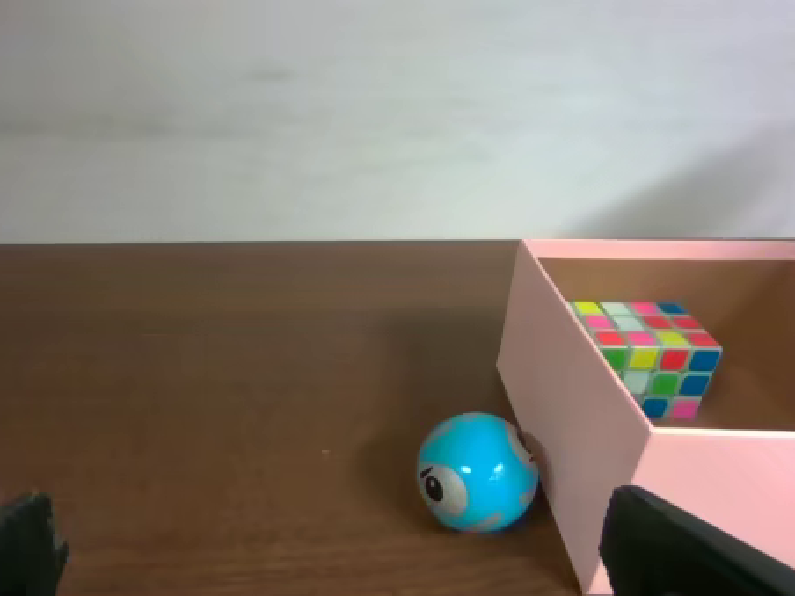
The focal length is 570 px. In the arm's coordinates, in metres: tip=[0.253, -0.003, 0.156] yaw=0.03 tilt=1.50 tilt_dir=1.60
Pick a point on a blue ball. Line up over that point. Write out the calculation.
Blue ball: at (479, 473)
Spot straight below the gripper: below the picture
Gap right in the picture ≈ 0.067 m
Gap up in the picture ≈ 0.127 m
Picture right, in the arm's axes = (cos(yaw), sin(yaw)) = (cos(0.03), sin(0.03)) = (1.000, 0.030)
Picture up, in the arm's axes = (-sin(yaw), cos(yaw)) = (-0.030, 1.000)
Move = gap right * picture right + gap up * picture up = 0.067 * (1.000, 0.030) + 0.127 * (-0.030, 1.000) = (0.063, 0.129) m
New position = tip + move = (0.253, -0.003) + (0.063, 0.129) = (0.316, 0.126) m
Length of the move = sqrt(0.063^2 + 0.129^2) = 0.144 m
Already lined up (within 0.02 m)? 0.144 >= 0.02, so no
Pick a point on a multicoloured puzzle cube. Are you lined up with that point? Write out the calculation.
Multicoloured puzzle cube: at (662, 352)
Spot straight below the gripper: below the picture
Gap right in the picture ≈ 0.197 m
Gap up in the picture ≈ 0.221 m
Picture right, in the arm's axes = (cos(yaw), sin(yaw)) = (cos(0.03), sin(0.03)) = (1.000, 0.030)
Picture up, in the arm's axes = (-sin(yaw), cos(yaw)) = (-0.030, 1.000)
Move = gap right * picture right + gap up * picture up = 0.197 * (1.000, 0.030) + 0.221 * (-0.030, 1.000) = (0.190, 0.227) m
New position = tip + move = (0.253, -0.003) + (0.190, 0.227) = (0.443, 0.224) m
Length of the move = sqrt(0.190^2 + 0.227^2) = 0.296 m
Lined up (within 0.02 m)? 0.296 >= 0.02, so no
